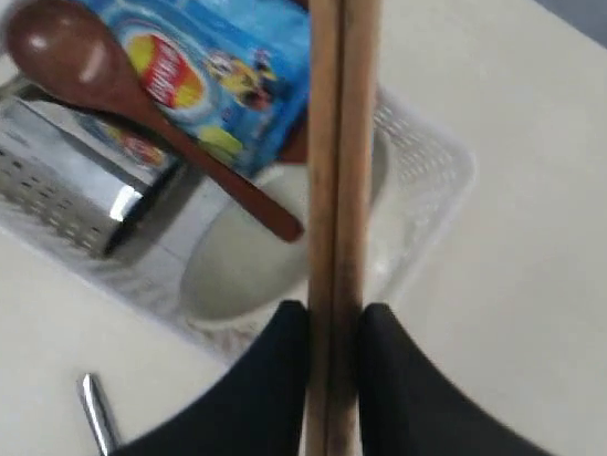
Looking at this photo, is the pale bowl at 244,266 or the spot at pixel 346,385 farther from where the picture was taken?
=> the pale bowl at 244,266
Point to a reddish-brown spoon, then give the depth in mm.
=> 134,84, 245 millimeters
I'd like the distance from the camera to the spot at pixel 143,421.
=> approximately 304 millimeters
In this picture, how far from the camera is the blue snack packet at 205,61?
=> approximately 231 millimeters
